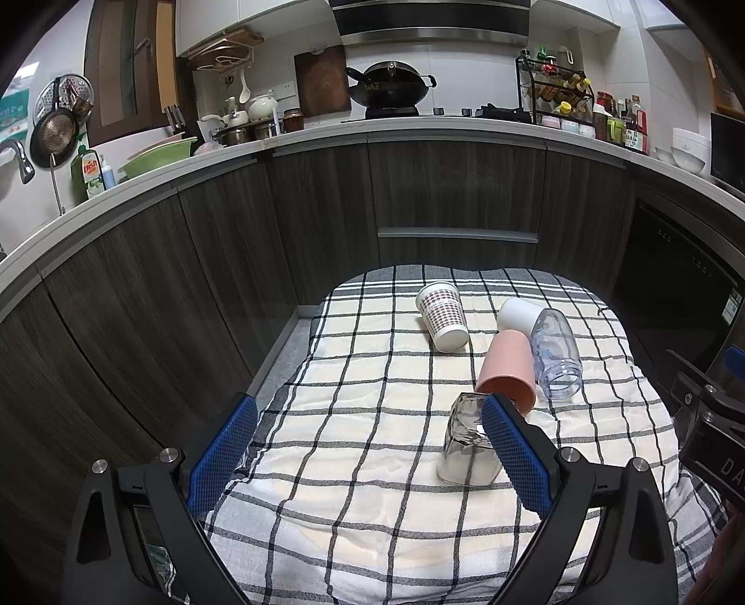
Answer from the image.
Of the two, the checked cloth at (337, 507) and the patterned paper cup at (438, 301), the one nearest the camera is the checked cloth.
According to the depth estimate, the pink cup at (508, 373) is 10.9 inches from the camera.
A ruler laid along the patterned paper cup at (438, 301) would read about 4.3 inches.
